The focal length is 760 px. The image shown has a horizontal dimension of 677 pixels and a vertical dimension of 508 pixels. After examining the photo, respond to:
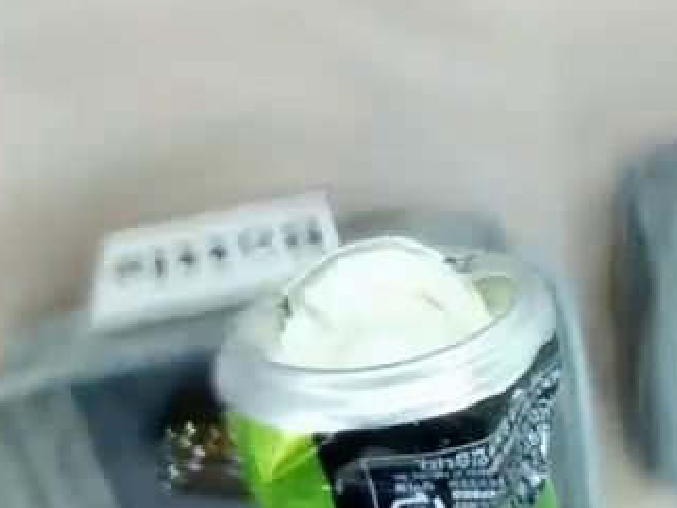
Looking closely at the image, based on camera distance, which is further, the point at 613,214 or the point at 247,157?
the point at 613,214

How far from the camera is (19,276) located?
36.6 cm

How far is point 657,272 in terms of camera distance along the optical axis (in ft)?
1.172

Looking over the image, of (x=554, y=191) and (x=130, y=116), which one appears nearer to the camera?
(x=130, y=116)

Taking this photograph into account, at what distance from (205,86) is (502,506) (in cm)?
28.8

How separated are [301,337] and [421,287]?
0.067ft

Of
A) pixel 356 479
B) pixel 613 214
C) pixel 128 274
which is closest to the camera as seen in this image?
pixel 356 479

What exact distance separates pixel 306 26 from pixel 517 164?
0.428 ft

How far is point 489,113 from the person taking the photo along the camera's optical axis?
0.382m

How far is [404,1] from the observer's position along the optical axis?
36.3 cm

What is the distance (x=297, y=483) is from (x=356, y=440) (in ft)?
0.046

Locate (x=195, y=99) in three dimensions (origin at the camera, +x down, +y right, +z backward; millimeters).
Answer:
(-75, -70, -359)

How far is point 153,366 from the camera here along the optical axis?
380 millimetres

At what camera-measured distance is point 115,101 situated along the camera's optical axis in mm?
354

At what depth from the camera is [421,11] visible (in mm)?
365

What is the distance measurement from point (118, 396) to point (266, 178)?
13.6 centimetres

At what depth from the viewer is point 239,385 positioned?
11.6 cm

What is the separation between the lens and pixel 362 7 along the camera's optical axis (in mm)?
361

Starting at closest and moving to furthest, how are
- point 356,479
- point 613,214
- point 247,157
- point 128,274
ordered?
point 356,479
point 128,274
point 247,157
point 613,214

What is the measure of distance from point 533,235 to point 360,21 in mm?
146

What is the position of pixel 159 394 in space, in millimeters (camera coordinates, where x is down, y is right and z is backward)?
(71, -94, -383)

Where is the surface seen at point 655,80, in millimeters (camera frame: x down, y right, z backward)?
(-99, 173, -390)
